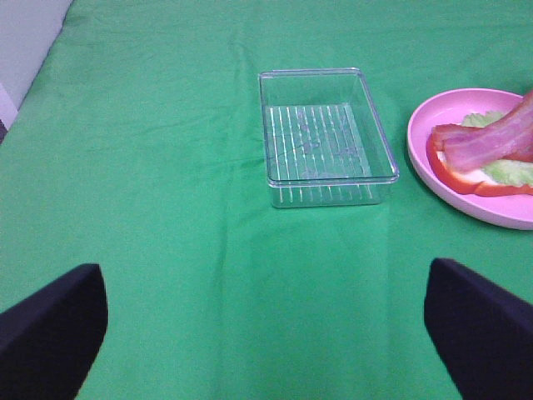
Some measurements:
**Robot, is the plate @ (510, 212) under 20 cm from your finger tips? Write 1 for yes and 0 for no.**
0

